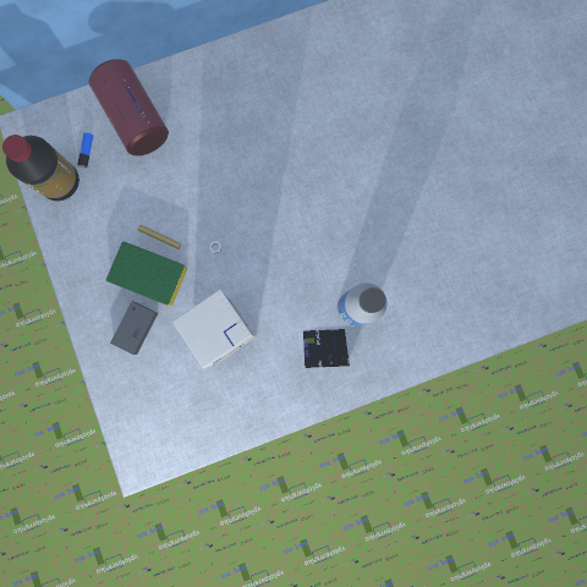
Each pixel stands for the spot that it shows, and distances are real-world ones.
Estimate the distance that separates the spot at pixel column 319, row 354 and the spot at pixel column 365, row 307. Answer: 6 inches
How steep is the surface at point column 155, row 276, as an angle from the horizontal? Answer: 0°
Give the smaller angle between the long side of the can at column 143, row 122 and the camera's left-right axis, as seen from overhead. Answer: 60°
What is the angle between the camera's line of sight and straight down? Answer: 6°
